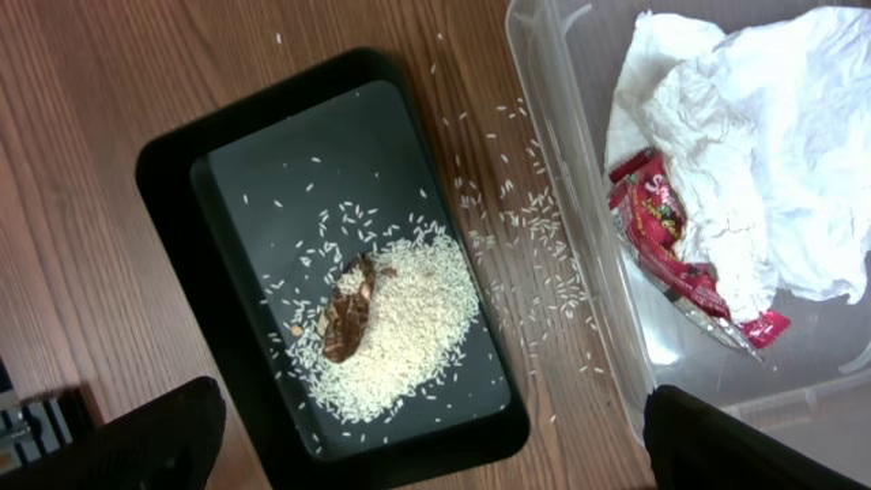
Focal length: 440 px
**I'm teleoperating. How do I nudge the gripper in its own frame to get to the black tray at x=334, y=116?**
6.9 cm to the left, 2.1 cm up, 23.4 cm forward

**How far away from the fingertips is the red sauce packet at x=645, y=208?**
21.7 cm

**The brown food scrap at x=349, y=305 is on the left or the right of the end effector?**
Left

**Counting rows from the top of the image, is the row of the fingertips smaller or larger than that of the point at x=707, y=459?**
Smaller

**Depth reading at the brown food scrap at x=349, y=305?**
29.6 cm

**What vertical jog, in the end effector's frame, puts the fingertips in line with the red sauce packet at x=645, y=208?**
2.3 cm down

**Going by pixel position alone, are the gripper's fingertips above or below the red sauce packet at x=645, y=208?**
Below

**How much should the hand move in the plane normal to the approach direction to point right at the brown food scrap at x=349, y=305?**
5.9 cm to the left, 9.3 cm down

